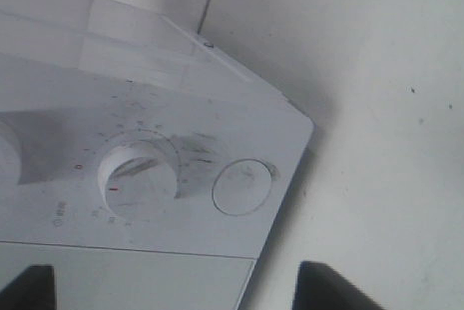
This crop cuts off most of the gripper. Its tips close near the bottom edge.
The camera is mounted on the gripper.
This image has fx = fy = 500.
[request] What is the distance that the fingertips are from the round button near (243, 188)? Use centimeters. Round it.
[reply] 16
